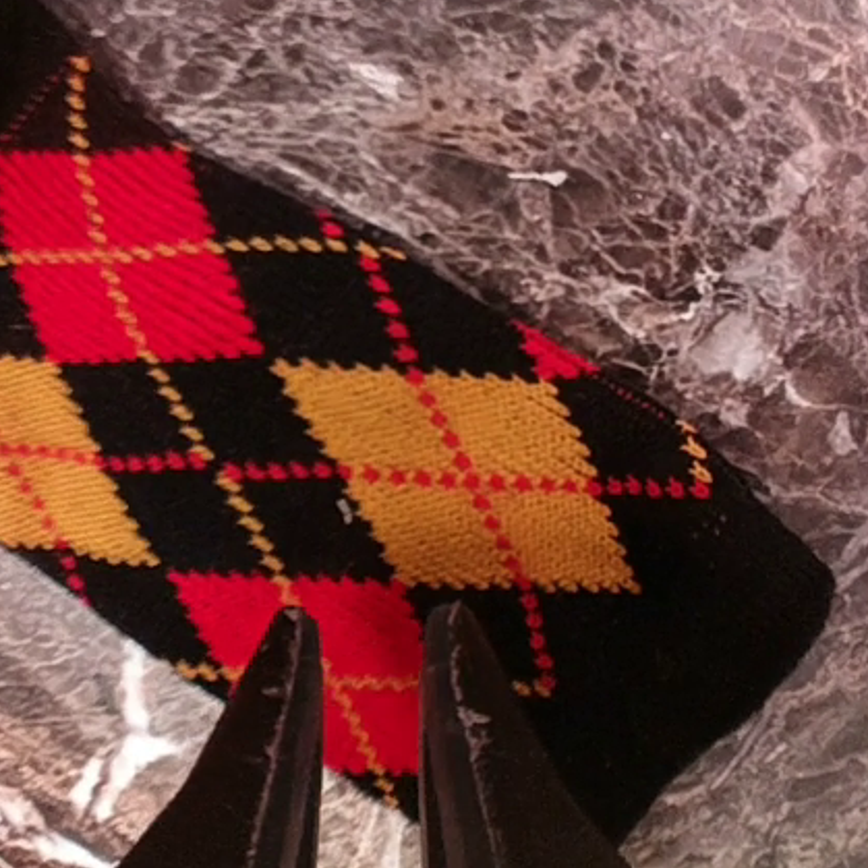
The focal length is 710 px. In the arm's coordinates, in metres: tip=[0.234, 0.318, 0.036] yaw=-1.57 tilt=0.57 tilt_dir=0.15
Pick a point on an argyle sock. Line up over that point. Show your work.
Argyle sock: at (189, 386)
Spot straight below the gripper: (389, 588)
Offset right in the image ~ -0.030 m
Offset up in the image ~ 0.030 m
Image right, in the arm's axes = (cos(yaw), sin(yaw)) = (cos(-1.57), sin(-1.57)) = (0.001, -1.000)
Image up, in the arm's axes = (-sin(yaw), cos(yaw)) = (1.000, 0.001)
Move = offset right * image right + offset up * image up = -0.030 * (0.001, -1.000) + 0.030 * (1.000, 0.001) = (0.030, 0.030) m
Goal = tip + move = (0.234, 0.318) + (0.030, 0.030) = (0.264, 0.348) m
Distance to move = sqrt(0.030**2 + 0.030**2) = 0.042 m
Lined up before moving (within 0.02 m)? 0.042 >= 0.02, so no
